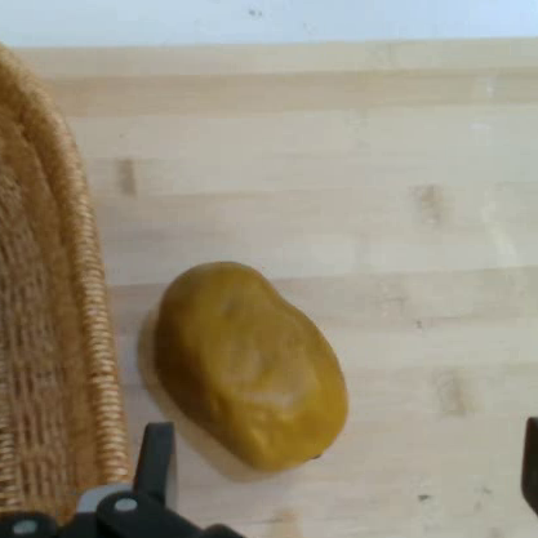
Operator: What would you say the width of the yellow-brown potato is (centimetres)? Digits only.
Robot: 6.0
Operator: Can you estimate how long the yellow-brown potato is (centimetres)? Digits only.
Robot: 9.0
